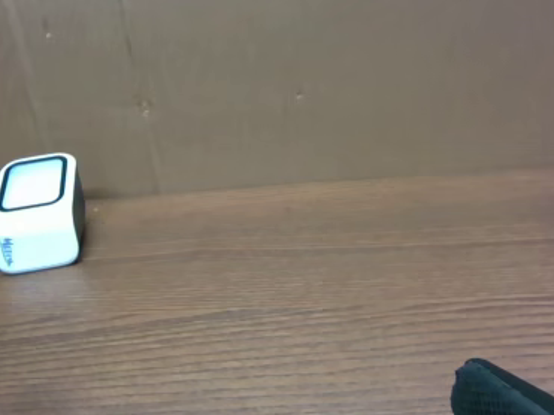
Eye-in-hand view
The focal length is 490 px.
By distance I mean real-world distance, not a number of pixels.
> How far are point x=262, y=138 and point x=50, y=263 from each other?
~290 mm
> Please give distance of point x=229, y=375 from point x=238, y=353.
~23 mm
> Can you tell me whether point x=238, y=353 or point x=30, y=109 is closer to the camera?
Point x=238, y=353
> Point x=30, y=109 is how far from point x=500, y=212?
~569 mm
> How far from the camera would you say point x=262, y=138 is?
~609 mm
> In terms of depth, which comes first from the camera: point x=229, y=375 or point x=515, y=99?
Point x=229, y=375
